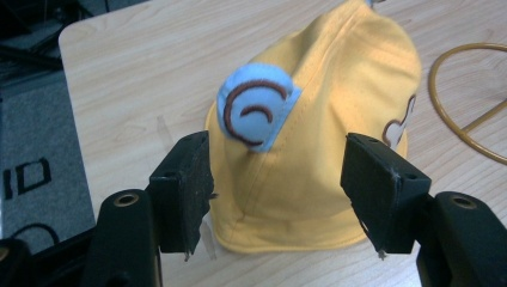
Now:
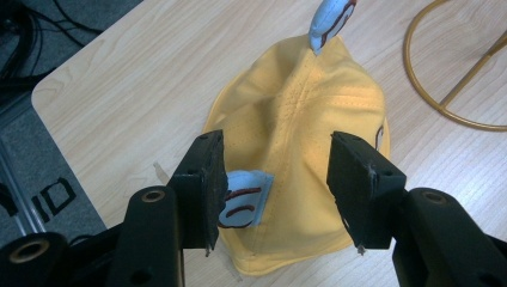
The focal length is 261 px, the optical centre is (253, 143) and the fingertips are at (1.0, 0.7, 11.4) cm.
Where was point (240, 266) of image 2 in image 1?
[221, 233]
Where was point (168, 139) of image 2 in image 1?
[180, 98]
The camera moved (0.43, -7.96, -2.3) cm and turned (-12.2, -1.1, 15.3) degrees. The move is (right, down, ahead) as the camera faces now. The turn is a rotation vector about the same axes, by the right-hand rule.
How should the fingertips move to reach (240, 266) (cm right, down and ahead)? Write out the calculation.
In image 1: (221, 233)
Lens distortion: small
With the camera's turn undone = (221, 233) rotated by (12.2, 1.1, -15.3) degrees = (244, 179)
Shift in y = 179 − 266 = -87 px
Pixels from centre = 179 − 143 = 36 px
Depth = (focal length × move down − pixels from centre × move ahead) / shift = (261 × (-7.96) − 36 × (-2.3)) / (-87) = (-2077.56 − (-82.8)) / (-87) = -1994.76 / (-87) = 22.9 cm
Right of the camera = (x − centre x) × depth / focal length = (240 − 253) × 22.9 / 261 = -1.1 cm
Down from the camera = (y − centre y) × depth / focal length = (266 − 143) × 22.9 / 261 = 10.8 cm
Offset = (right, down, depth) − fingertips = (-1.1, 10.8, 22.9) − (1.0, 0.7, 11.4) = (-2.1, 10.1, 11.5) cm
If I closed now, would that point be between the fingertips? no
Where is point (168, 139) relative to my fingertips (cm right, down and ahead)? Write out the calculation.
In image 1: (180, 98)
Lens distortion: small
With the camera's turn undone = (180, 98) rotated by (12.2, 1.1, -15.3) degrees = (164, 61)
Shift in y = 61 − 139 = -78 px
Pixels from centre = 61 − 143 = -82 px
Depth = (focal length × move down − pixels from centre × move ahead) / shift = (261 × (-7.96) − (-82) × (-2.3)) / (-78) = (-2077.56 − 188.6) / (-78) = -2266.16 / (-78) = 29.1 cm
Right of the camera = (x − centre x) × depth / focal length = (168 − 253) × 29.1 / 261 = -9.5 cm
Down from the camera = (y − centre y) × depth / focal length = (139 − 143) × 29.1 / 261 = -0.4 cm
Offset = (right, down, depth) − fingertips = (-9.5, -0.4, 29.1) − (1.0, 0.7, 11.4) = (-10.5, -1.1, 17.7) cm
If I closed now, would that point be between the fingertips? no
